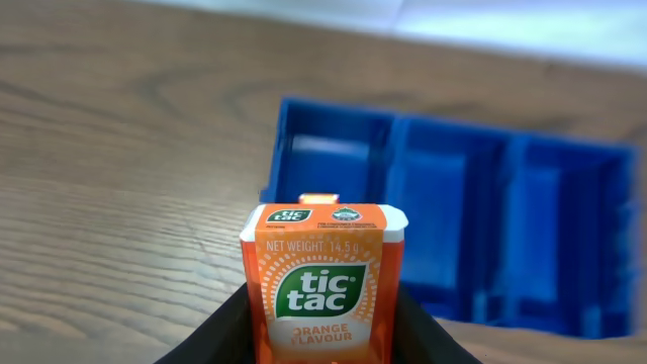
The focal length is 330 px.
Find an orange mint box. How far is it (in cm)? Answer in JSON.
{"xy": [321, 249], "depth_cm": 7.4}
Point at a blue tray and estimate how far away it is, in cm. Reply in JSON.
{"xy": [518, 200], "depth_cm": 26.2}
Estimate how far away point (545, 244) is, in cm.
33.5
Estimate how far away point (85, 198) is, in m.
0.328
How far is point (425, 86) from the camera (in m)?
0.361
